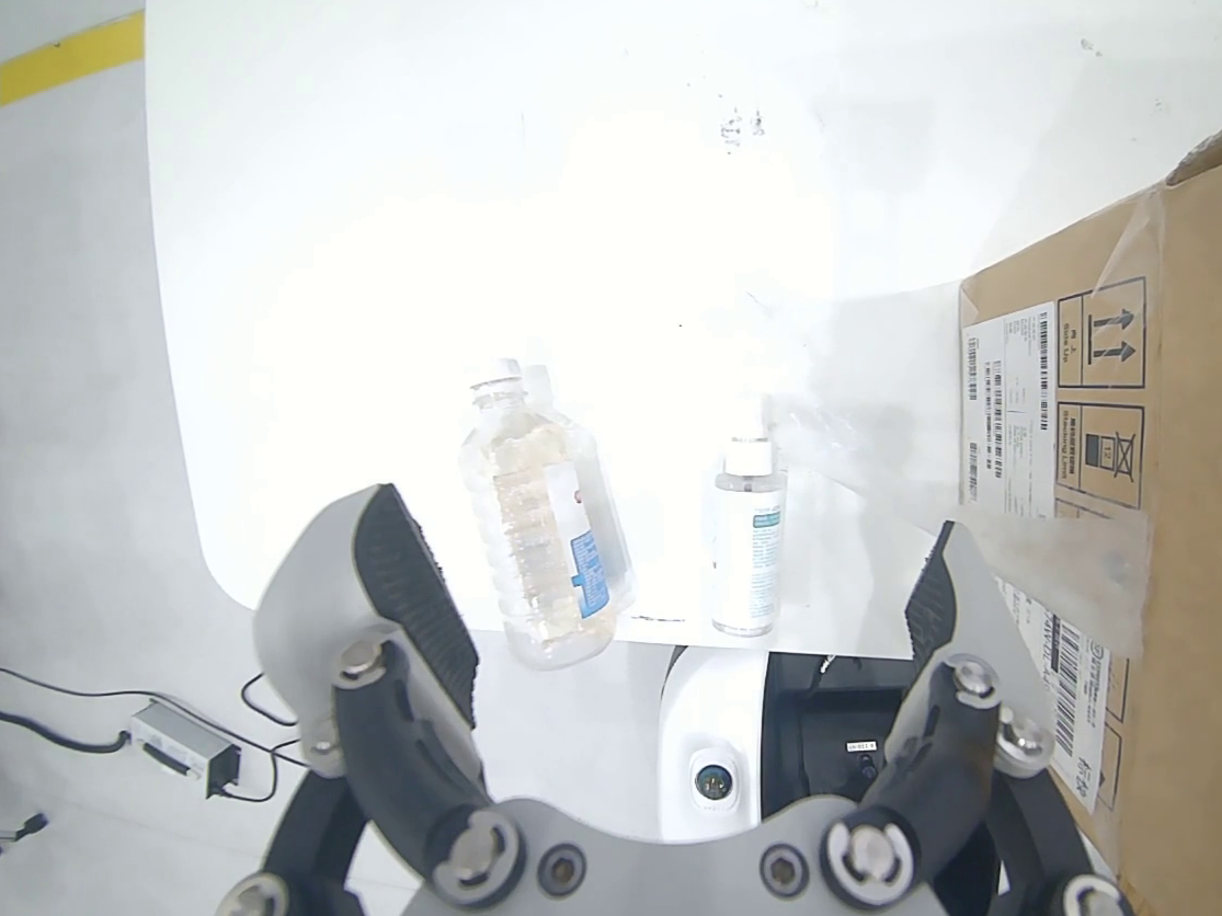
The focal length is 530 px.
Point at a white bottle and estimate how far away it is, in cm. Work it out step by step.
Pixel: (516, 466)
Opposite edges: (491, 365), (571, 663)
Apparent size = sqrt((571 - 491)^2 + (663 - 365)^2) = 309 px
Real size ≈ 17.5 cm
Depth = focal length * real size / apparent size = 530 * 17.5 / 309 = 30.0 cm
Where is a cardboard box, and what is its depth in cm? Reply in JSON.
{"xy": [1218, 389], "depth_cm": 11.7}
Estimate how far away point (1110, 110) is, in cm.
25.8
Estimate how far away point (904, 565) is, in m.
0.326
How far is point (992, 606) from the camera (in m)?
0.101
